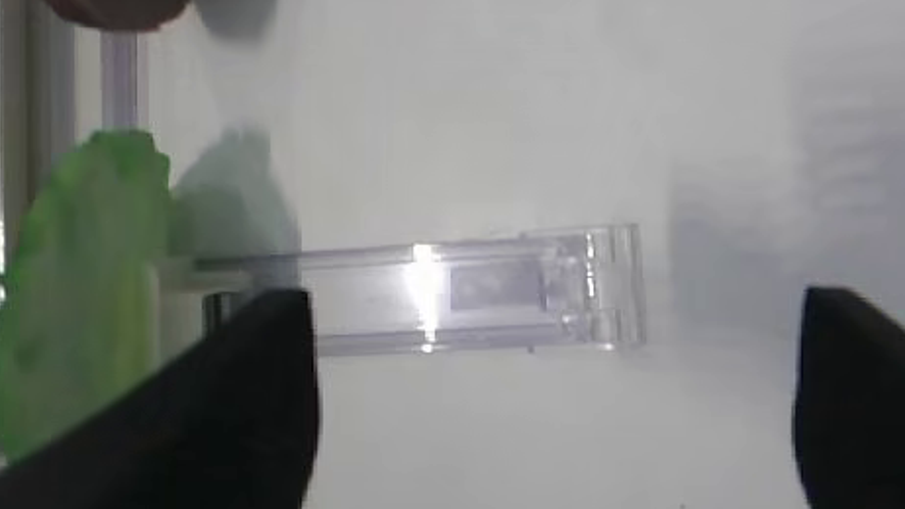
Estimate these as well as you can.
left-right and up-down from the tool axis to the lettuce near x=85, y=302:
left 12 cm, down 6 cm
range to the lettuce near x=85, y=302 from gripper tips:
18 cm
